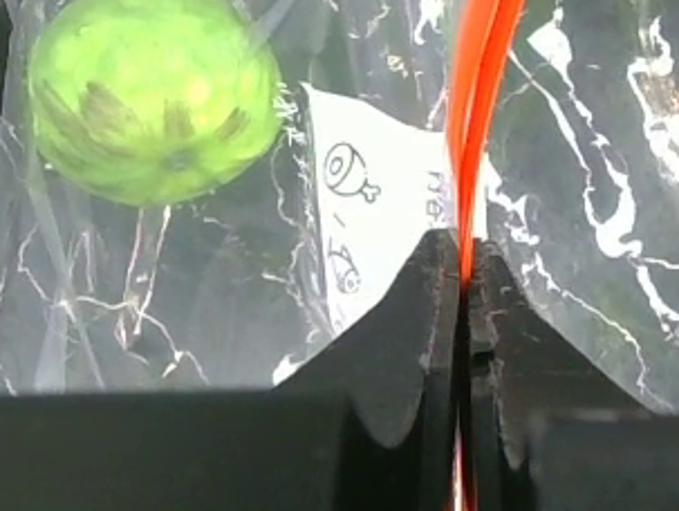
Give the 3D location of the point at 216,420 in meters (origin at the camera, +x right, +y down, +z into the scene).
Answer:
(-0.005, 0.006, 0.036)

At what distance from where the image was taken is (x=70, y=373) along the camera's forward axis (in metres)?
0.320

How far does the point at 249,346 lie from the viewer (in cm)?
32.2

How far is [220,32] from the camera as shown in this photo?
31.8 centimetres

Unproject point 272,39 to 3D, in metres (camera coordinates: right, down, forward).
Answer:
(-0.024, -0.079, 0.320)

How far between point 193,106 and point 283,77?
3.3 centimetres

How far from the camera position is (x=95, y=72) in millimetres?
316

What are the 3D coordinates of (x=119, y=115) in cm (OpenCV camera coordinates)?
(-7.6, -5.0, 31.6)

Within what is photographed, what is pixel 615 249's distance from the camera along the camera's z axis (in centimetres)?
32.6

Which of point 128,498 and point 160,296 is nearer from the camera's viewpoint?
point 128,498

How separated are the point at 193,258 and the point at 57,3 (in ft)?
0.335

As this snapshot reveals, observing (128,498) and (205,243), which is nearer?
(128,498)

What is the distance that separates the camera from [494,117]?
32.5 cm

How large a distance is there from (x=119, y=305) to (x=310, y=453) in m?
0.294

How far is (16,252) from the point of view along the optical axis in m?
0.319

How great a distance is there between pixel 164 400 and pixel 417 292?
0.081 metres

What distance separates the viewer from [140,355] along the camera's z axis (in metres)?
0.321

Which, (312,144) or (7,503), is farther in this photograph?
(312,144)

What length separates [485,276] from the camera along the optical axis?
123 mm

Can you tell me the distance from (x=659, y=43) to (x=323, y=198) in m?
0.145

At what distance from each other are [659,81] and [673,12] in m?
0.029
